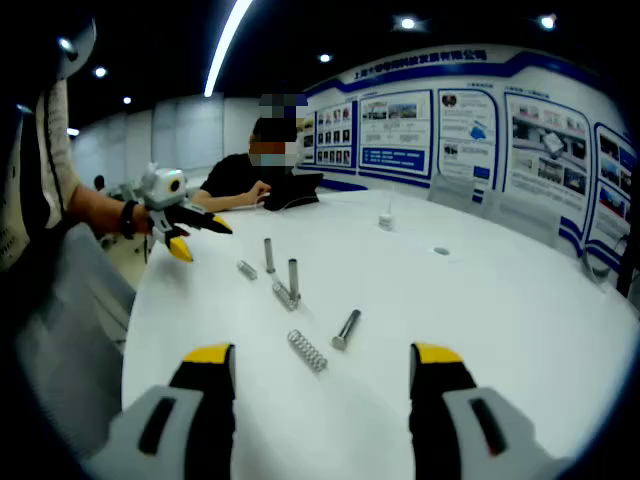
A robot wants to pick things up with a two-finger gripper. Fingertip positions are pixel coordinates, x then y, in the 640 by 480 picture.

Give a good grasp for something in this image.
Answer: [[336, 325], [362, 333]]

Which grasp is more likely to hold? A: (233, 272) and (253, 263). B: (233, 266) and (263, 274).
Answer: A

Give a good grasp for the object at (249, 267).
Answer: [[231, 272], [255, 263]]

